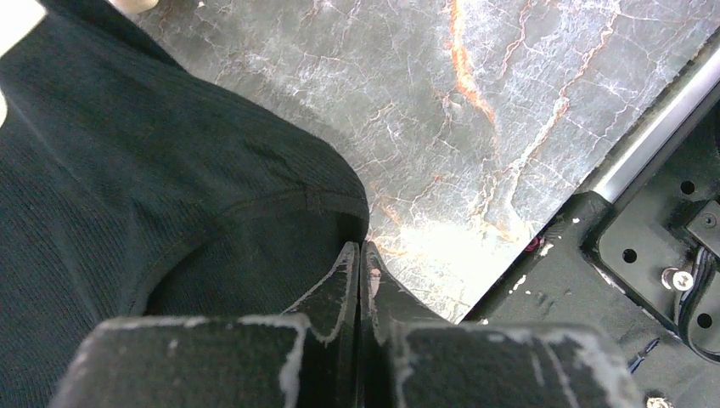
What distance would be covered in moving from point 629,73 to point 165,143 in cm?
21.9

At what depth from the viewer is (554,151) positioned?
0.558 ft

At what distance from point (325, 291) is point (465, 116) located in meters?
0.116

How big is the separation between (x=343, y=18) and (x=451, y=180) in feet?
0.308

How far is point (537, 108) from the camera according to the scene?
17.2 cm

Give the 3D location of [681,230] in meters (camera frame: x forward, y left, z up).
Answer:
(0.154, -0.133, -0.011)

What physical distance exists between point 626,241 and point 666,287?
25 millimetres

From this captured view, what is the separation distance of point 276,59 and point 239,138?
4.5cm

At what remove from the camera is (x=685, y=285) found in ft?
0.501

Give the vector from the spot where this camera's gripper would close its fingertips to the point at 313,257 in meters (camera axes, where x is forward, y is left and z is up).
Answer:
(0.016, 0.021, -0.005)

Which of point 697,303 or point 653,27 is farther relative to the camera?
point 653,27

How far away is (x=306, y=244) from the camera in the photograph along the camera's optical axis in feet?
0.540

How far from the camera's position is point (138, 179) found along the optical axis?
0.534ft

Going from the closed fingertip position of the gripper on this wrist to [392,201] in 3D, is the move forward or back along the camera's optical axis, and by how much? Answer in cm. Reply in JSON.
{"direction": "forward", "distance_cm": 2.0}

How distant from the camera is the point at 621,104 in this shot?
0.172 meters

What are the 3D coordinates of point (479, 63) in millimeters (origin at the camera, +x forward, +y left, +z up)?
(174, -54, 68)

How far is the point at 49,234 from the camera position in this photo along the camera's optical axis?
16.4cm

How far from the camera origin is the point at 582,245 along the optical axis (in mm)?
165

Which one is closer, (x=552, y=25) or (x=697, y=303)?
(x=697, y=303)

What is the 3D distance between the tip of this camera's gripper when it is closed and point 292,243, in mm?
34

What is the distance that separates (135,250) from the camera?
0.530 feet

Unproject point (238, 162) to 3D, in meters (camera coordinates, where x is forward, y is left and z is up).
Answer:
(0.161, 0.056, 0.019)

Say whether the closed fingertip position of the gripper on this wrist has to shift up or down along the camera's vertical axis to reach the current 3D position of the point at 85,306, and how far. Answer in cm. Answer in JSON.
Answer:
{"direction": "down", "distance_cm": 2.6}

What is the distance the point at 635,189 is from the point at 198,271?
0.648 feet
